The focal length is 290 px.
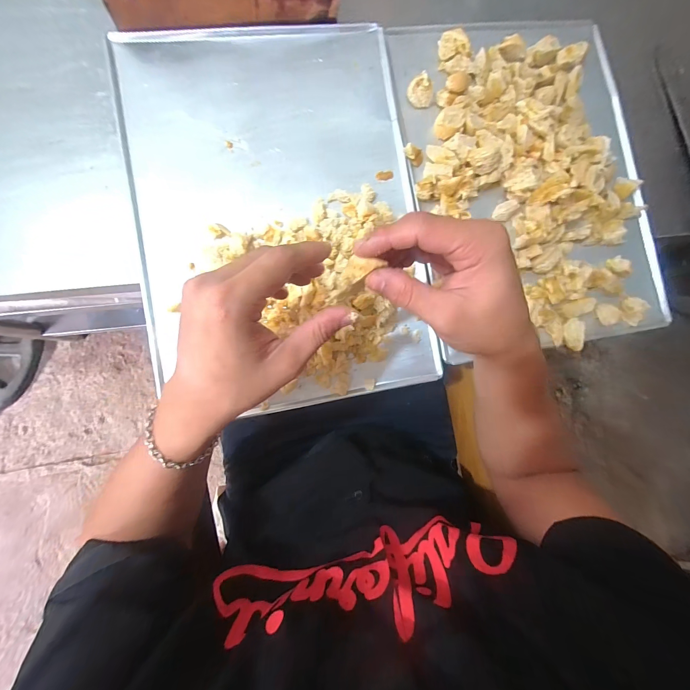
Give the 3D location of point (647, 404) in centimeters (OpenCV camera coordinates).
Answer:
(139.6, 27.5, 134.0)

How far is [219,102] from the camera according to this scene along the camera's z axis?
0.352m

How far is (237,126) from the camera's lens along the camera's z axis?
0.353m

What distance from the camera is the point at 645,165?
1.515 ft

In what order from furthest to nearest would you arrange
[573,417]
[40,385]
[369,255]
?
[573,417], [40,385], [369,255]

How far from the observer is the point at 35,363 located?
1044 millimetres

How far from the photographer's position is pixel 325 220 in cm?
34.5

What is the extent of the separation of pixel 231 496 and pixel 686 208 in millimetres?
849

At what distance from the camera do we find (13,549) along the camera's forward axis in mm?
977

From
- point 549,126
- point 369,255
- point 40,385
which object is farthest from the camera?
point 40,385

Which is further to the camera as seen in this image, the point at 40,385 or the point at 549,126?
the point at 40,385

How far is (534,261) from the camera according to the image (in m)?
0.365

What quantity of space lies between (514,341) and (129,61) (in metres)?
0.508

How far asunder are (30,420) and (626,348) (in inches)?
100.50

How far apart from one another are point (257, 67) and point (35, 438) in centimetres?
136.3

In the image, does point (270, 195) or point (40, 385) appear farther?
point (40, 385)

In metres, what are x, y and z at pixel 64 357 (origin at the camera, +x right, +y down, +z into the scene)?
(-1.009, 0.046, 1.046)

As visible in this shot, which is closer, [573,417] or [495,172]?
[495,172]

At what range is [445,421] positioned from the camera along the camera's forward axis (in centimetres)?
52.3

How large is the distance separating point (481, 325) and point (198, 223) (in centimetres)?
31.7

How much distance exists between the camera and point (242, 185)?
346 mm

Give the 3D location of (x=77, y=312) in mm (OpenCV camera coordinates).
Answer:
(-880, -108, 958)

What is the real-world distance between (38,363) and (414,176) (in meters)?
1.415
